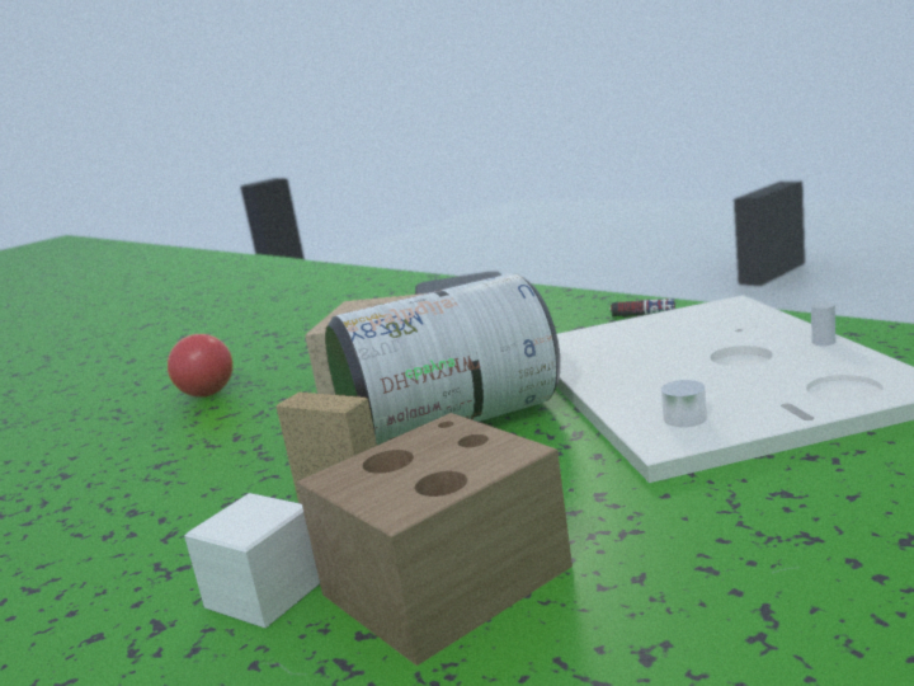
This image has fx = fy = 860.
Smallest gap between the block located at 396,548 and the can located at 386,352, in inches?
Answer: 2.5 in.
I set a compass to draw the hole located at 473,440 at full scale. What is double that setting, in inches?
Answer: 0.5 in.
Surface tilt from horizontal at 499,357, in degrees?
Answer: 80 deg.
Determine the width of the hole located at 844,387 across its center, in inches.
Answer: 1.4 in.
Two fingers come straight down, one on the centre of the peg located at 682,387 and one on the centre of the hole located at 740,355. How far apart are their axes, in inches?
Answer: 3.5 in.
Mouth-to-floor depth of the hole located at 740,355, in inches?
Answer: 0.2 in.
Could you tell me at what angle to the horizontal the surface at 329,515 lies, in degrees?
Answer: 90 deg.
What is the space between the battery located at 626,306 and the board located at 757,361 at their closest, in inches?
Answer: 0.5 in.
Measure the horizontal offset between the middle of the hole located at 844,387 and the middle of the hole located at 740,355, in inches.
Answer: 2.8 in.
